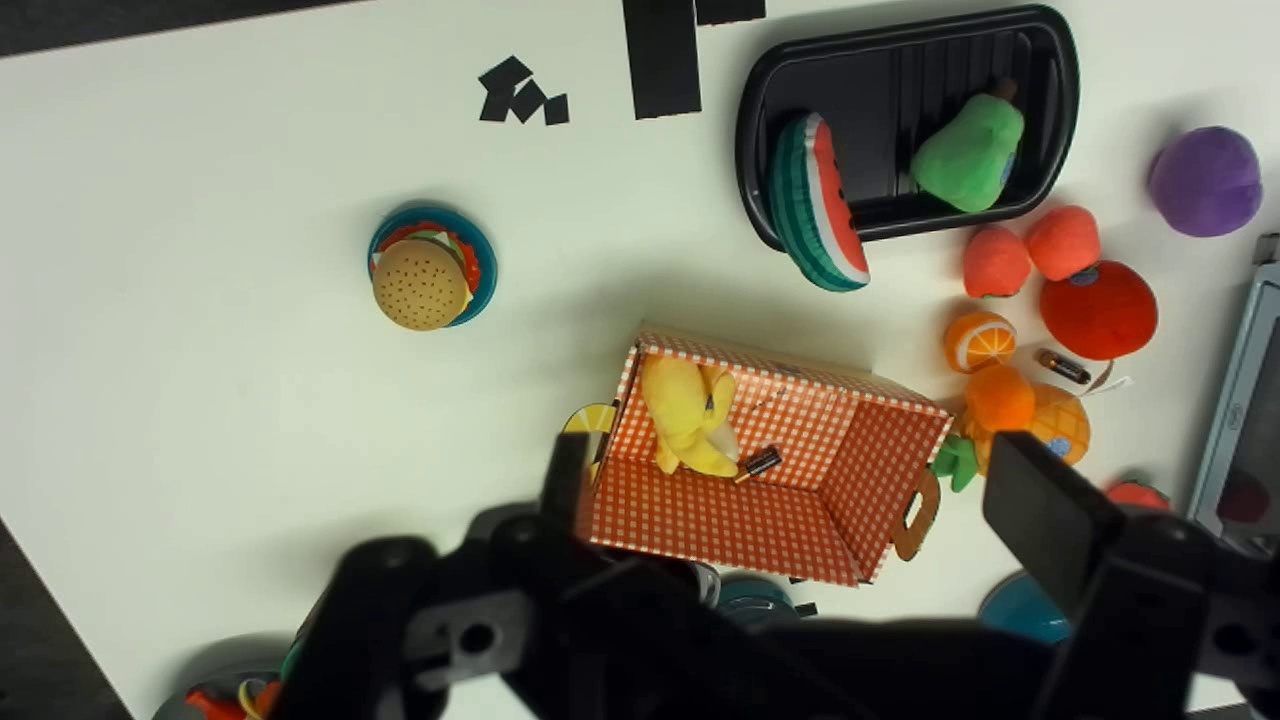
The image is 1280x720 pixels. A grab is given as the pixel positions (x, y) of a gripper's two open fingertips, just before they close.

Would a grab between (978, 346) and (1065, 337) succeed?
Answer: No

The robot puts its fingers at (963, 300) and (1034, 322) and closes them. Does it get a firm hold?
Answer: No

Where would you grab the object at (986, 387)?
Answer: [[960, 386], [1027, 369]]

